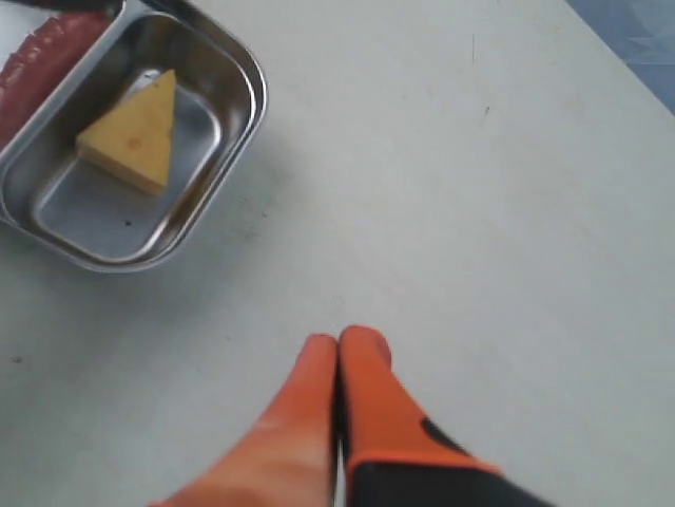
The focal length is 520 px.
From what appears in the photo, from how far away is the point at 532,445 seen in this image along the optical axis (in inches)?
15.52

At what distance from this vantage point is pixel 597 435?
42.4 centimetres

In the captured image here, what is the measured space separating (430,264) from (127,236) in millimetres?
211

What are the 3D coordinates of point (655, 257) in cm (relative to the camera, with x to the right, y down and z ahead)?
(30.5, 2.6, 50.2)

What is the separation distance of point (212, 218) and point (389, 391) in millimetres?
254

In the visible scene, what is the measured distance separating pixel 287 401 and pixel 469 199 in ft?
1.163

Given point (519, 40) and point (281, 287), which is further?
point (519, 40)

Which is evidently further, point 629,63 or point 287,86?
point 629,63

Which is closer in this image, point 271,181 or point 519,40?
point 271,181

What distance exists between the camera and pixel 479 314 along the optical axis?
0.398 meters

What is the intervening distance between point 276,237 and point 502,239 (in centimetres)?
19.3

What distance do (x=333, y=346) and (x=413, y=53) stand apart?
364mm

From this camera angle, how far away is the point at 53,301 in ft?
0.920

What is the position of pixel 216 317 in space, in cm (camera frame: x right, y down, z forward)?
(-7.2, 5.3, 31.5)

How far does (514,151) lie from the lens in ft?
1.478

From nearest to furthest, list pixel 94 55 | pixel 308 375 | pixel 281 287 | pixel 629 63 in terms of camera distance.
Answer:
pixel 308 375 → pixel 94 55 → pixel 281 287 → pixel 629 63

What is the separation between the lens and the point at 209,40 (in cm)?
30.7

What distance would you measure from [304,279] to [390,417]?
26.5cm

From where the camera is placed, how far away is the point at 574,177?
0.477m

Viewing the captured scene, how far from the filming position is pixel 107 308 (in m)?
0.290

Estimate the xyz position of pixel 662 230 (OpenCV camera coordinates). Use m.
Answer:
(0.321, 0.001, 0.515)

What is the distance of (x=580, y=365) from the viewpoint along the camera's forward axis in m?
0.431

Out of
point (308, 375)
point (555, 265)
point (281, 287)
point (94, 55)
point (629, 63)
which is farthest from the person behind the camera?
point (629, 63)
